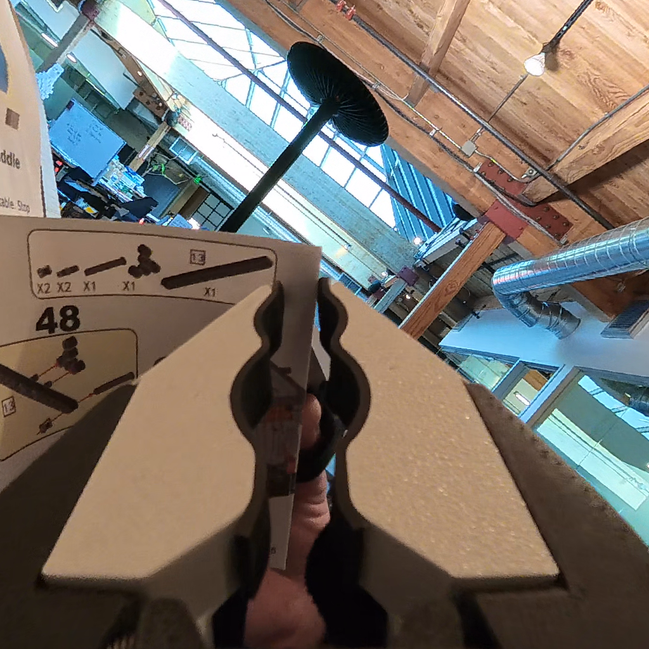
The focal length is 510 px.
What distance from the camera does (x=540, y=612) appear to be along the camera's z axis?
6.0 cm

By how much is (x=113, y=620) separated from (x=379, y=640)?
151 mm

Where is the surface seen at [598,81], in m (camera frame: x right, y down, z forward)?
(1.607, -1.425, 3.125)

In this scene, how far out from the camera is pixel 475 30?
3466mm

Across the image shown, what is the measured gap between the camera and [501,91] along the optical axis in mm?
3821

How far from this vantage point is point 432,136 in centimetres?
432.7

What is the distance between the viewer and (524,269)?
161.53 inches

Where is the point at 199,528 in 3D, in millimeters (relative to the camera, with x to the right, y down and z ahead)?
(-17, 28, 67)

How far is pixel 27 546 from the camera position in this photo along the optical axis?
6.5cm

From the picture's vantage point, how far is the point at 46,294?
0.413ft

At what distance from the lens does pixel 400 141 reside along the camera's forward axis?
4.345 metres

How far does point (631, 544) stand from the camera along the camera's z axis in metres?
0.068

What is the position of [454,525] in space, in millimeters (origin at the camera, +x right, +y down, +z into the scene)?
(17, 27, 69)
